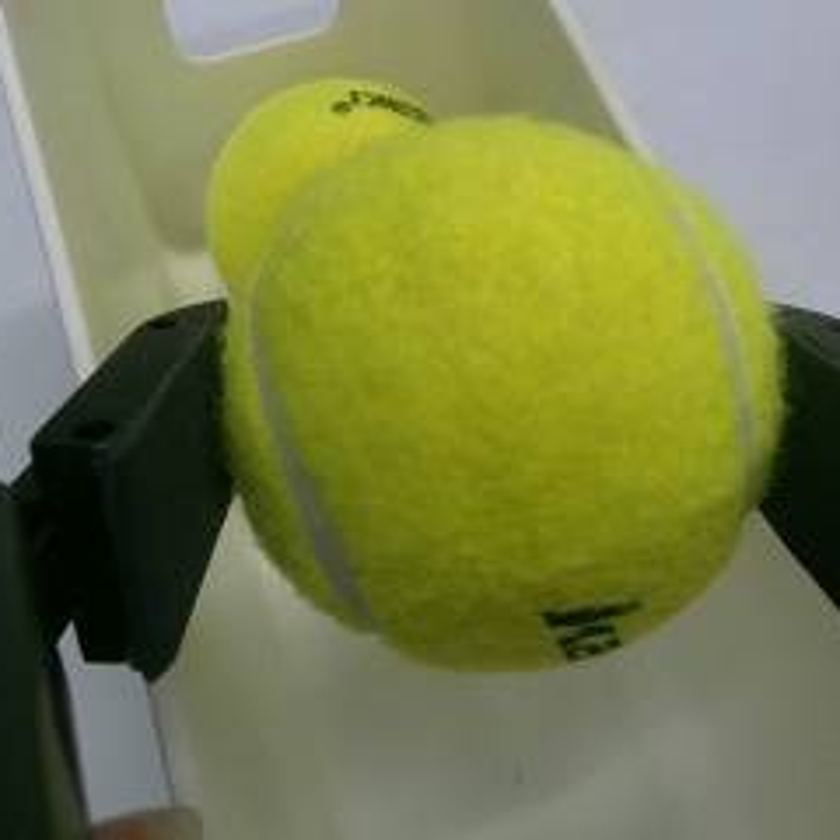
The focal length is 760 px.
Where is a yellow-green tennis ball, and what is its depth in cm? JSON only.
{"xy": [330, 113], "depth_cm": 15.9}
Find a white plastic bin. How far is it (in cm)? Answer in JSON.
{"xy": [743, 729], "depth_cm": 15.7}
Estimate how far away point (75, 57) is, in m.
0.163
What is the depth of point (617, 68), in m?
0.255
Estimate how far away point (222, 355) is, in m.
0.098
